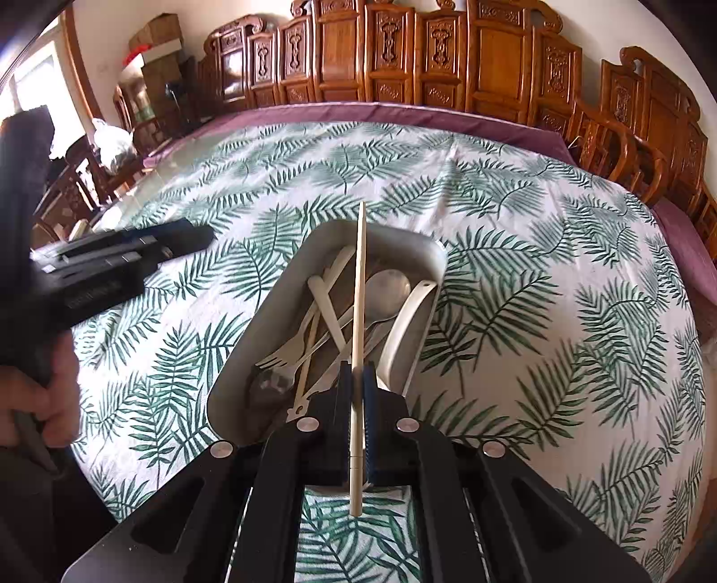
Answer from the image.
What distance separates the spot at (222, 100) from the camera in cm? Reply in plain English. From where the picture was taken, the spot at (222, 100) is about 121.4 centimetres away.
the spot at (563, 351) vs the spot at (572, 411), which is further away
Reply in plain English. Checking the spot at (563, 351) against the spot at (572, 411), the farther from the camera turns out to be the spot at (563, 351).
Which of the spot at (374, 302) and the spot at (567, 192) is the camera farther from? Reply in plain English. Of the two, the spot at (374, 302) and the spot at (567, 192), the farther is the spot at (567, 192).
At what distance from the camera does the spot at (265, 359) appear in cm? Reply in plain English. The camera's distance to the spot at (265, 359) comes out to 21.4 centimetres.
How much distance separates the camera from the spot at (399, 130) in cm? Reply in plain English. The spot at (399, 130) sits 48.2 centimetres from the camera.
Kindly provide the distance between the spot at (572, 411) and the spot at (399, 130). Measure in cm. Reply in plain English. The spot at (399, 130) lies at a distance from the spot at (572, 411) of about 55.2 centimetres.
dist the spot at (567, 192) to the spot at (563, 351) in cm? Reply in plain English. Straight-line distance, the spot at (567, 192) to the spot at (563, 351): 31.6 centimetres.
